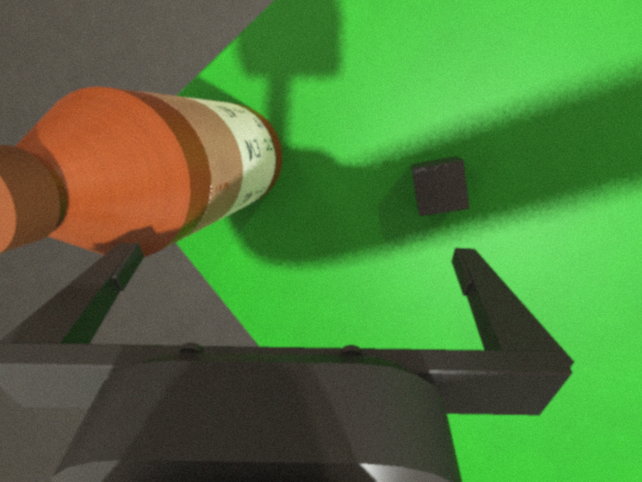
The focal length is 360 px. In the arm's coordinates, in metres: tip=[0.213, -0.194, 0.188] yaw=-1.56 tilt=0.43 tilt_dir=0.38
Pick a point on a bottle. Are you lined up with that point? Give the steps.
Bottle: at (126, 171)
Spot straight below the gripper: (347, 189)
Error right in the image ≈ -0.059 m
Error up in the image ≈ 0.026 m
Image right, in the arm's axes = (cos(yaw), sin(yaw)) = (cos(-1.56), sin(-1.56)) = (0.011, -1.000)
Image up, in the arm's axes = (-sin(yaw), cos(yaw)) = (1.000, 0.011)
Move = error right × image right + error up × image up = -0.059 × (0.011, -1.000) + 0.026 × (1.000, 0.011) = (0.025, 0.059) m
Goal = tip + move = (0.213, -0.194) + (0.025, 0.059) = (0.238, -0.135) m
Length of the move = √(0.025² + 0.059²) = 0.064 m
Lined up (within 0.02 m)? 0.064 ≥ 0.02, so no
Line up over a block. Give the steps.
Block: at (440, 186)
Spot straight below the gripper: (347, 189)
Error right in the image ≈ 0.057 m
Error up in the image ≈ 0.009 m
Image right, in the arm's axes = (cos(yaw), sin(yaw)) = (cos(-1.56), sin(-1.56)) = (0.011, -1.000)
Image up, in the arm's axes = (-sin(yaw), cos(yaw)) = (1.000, 0.011)
Move = error right × image right + error up × image up = 0.057 × (0.011, -1.000) + 0.009 × (1.000, 0.011) = (0.010, -0.057) m
Goal = tip + move = (0.213, -0.194) + (0.010, -0.057) = (0.223, -0.251) m
Length of the move = √(0.010² + (-0.057)²) = 0.058 m
Lined up already (within 0.02 m)? 0.058 ≥ 0.02, so no
